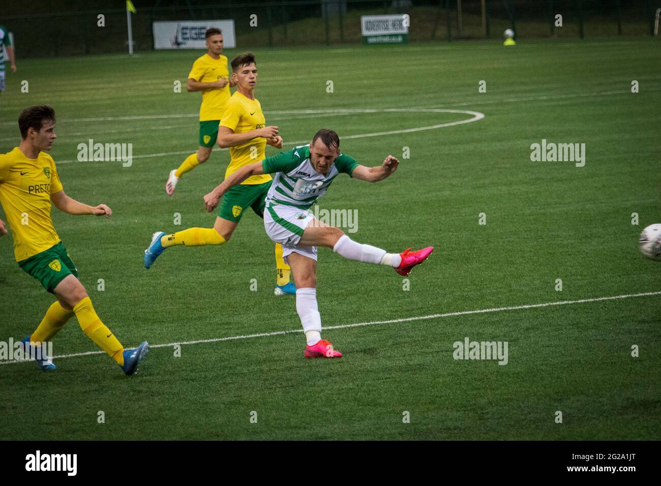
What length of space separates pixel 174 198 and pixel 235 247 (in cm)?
346

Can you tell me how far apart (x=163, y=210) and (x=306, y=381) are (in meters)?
7.57

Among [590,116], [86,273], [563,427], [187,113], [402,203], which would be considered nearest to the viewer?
[563,427]

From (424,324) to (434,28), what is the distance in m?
49.0

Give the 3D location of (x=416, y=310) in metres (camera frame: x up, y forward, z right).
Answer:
(-0.68, 9.40, 0.87)

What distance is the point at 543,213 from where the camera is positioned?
1344 cm

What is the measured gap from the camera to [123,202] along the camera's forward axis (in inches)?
601

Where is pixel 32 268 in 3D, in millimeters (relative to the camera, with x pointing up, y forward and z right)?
(-207, 7625, -2447)

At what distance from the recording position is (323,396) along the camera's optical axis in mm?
7230

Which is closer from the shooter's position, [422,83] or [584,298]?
[584,298]

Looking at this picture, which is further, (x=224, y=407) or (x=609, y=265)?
(x=609, y=265)

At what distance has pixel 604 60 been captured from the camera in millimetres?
35656

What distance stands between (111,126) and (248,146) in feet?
46.8

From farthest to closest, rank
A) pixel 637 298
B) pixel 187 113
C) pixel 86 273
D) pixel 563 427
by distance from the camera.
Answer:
1. pixel 187 113
2. pixel 86 273
3. pixel 637 298
4. pixel 563 427

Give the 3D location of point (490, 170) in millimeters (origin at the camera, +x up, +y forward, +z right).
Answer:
(1318, 16750, 2897)

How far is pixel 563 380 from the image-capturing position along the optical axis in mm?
7383

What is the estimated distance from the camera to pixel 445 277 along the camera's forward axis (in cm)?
1052

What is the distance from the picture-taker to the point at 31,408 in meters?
7.22

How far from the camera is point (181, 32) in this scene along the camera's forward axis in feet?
188

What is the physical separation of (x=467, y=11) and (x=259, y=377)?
180ft

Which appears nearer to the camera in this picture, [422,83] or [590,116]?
[590,116]

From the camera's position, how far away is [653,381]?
728cm

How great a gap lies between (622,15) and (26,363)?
161ft
